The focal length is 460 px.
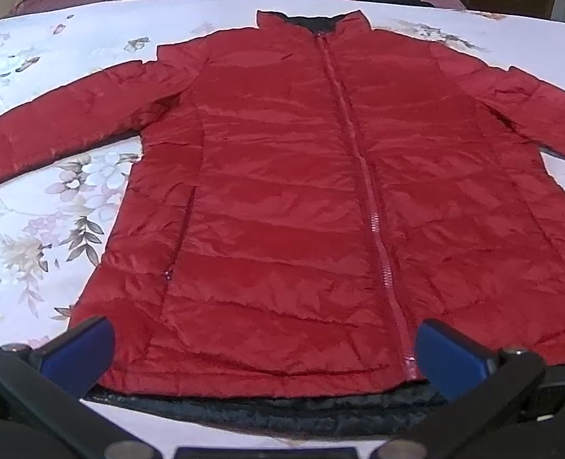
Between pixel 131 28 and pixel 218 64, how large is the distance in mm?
246

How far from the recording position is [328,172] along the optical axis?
0.42 metres

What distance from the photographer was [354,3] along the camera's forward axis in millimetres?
804

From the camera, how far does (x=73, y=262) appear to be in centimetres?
35.8

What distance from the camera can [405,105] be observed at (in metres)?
0.53

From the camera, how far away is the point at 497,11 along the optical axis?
2.90m

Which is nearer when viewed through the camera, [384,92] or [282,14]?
[384,92]

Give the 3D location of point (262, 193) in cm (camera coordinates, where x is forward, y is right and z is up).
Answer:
(40.3, -1.7, 3.1)

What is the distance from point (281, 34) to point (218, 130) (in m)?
0.25

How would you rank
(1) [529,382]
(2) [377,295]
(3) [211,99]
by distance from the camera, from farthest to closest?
(3) [211,99]
(2) [377,295]
(1) [529,382]

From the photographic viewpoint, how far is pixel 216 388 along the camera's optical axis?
0.27 meters

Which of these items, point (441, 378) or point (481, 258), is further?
point (481, 258)

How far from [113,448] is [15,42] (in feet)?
2.81

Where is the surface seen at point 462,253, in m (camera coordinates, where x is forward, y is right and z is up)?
(0.357, 0.145, -0.020)

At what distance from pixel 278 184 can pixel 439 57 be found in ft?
1.29

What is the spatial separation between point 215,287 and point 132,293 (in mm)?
61

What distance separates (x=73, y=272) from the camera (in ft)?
1.15

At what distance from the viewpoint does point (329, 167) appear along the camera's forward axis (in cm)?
42.4

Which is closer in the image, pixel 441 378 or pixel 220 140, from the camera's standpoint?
pixel 441 378

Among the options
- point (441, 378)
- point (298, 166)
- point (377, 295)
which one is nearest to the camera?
point (441, 378)

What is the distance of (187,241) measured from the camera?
366 mm

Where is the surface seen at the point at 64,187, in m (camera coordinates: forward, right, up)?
(0.424, -0.215, 0.040)

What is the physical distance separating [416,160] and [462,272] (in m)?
0.14
